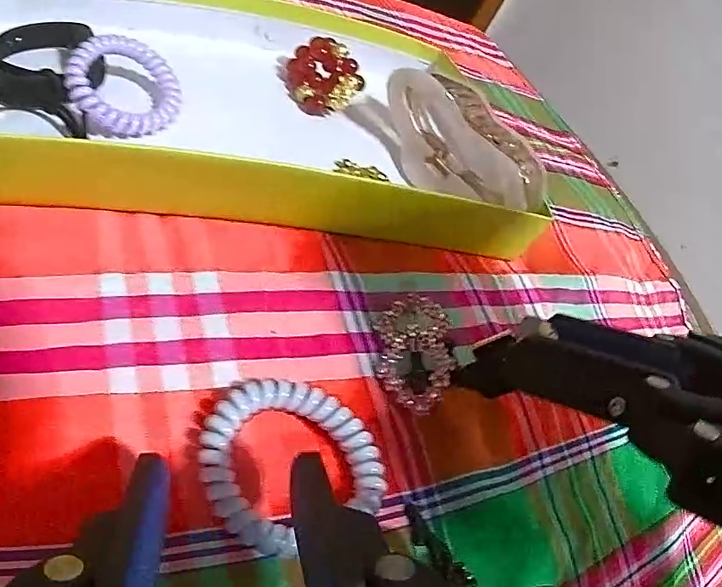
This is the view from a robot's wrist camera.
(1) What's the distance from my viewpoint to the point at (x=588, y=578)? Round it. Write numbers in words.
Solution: Seventeen centimetres
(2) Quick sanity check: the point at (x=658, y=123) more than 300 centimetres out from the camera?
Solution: No
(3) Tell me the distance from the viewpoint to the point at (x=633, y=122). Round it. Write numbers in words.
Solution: One hundred sixty-one centimetres
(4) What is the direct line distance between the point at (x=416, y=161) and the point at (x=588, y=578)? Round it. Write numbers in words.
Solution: Twenty centimetres
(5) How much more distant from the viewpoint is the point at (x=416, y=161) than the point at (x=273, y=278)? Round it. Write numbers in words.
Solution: Seven centimetres
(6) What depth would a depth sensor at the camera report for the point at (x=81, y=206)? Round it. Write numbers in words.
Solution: Sixteen centimetres
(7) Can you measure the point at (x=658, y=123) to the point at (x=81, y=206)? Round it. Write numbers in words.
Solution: One hundred eighty-eight centimetres
